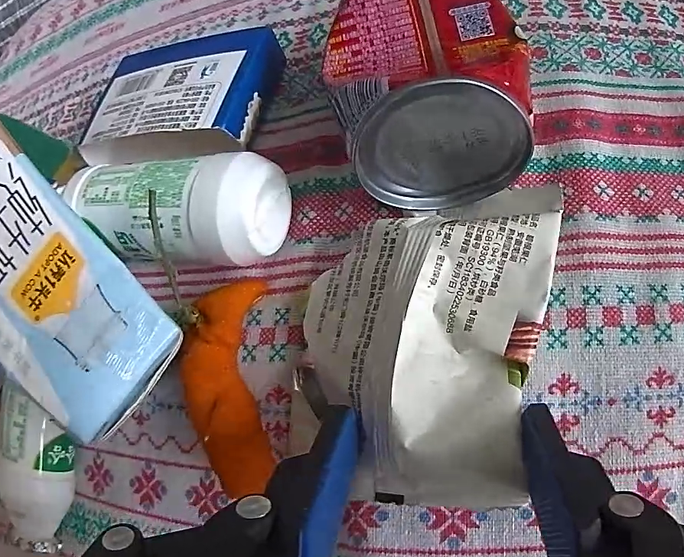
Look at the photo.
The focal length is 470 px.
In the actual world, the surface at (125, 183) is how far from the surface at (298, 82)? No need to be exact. roughly 0.08 meters
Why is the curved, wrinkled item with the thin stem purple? It is orange, not purple.
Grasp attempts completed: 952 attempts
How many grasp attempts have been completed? A total of 952 grasp attempts have been completed.
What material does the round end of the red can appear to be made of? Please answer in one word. Metal
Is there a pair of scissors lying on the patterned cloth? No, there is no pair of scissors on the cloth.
